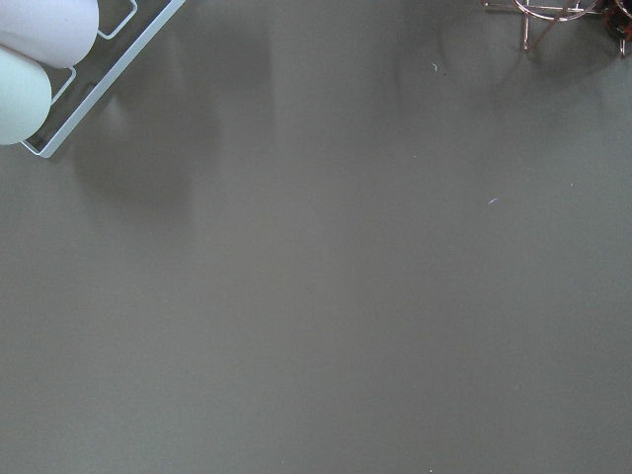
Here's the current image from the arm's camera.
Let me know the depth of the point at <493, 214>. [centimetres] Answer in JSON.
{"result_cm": 42.1}
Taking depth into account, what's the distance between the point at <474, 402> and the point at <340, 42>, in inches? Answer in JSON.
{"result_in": 14.0}
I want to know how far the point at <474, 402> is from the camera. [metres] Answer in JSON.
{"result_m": 0.412}
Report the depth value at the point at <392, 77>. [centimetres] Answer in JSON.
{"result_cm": 43.3}
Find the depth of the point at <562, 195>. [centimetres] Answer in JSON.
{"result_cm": 41.9}
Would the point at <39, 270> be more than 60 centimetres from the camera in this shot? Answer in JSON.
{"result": false}
